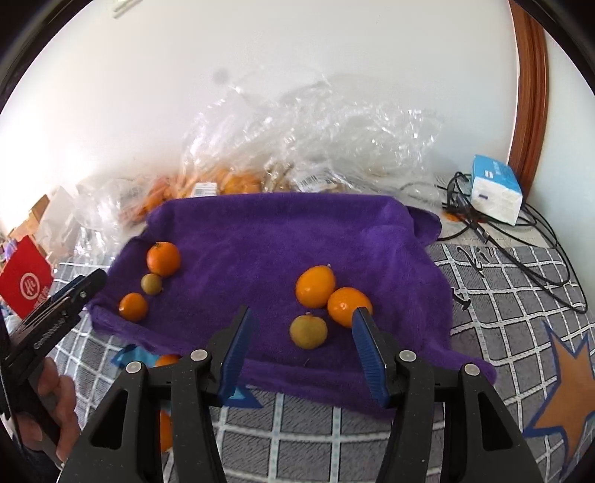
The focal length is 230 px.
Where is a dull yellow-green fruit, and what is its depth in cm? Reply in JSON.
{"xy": [307, 331], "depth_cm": 15.9}
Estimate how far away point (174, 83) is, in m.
0.293
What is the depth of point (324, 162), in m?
0.296
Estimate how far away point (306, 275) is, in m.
0.189
